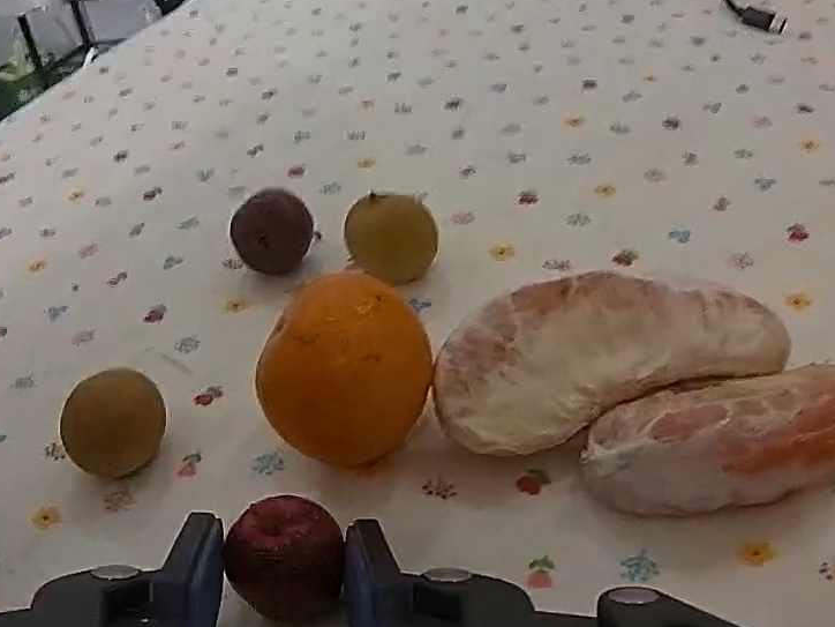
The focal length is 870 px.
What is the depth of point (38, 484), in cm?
21.6
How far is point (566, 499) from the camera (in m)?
0.18
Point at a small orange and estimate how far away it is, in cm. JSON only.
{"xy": [345, 361], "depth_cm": 18.1}
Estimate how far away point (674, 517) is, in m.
0.17
